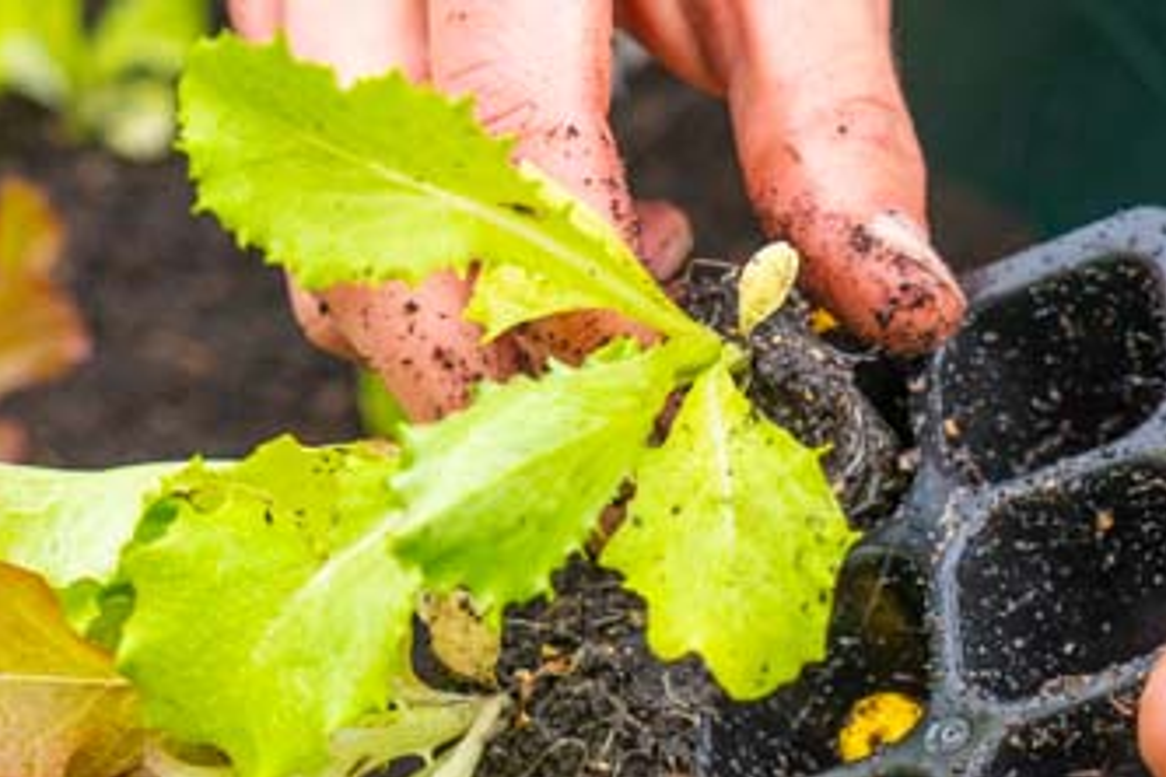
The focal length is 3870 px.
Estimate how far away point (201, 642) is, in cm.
46.0
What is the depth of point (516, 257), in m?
0.480
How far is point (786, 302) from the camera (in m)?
0.516
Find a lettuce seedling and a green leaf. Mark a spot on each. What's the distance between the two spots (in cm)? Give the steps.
Lettuce seedling: pixel (537, 432), depth ≈ 45.9 cm
Green leaf: pixel (390, 187), depth ≈ 47.3 cm
Difference in the image plane ≈ 3.7 cm
Depth difference = 47.3 - 45.9 = 1.4 cm
Distance = √(difference in the image plane² + depth difference²) = √(3.7² + 1.4²) = 4.0 cm
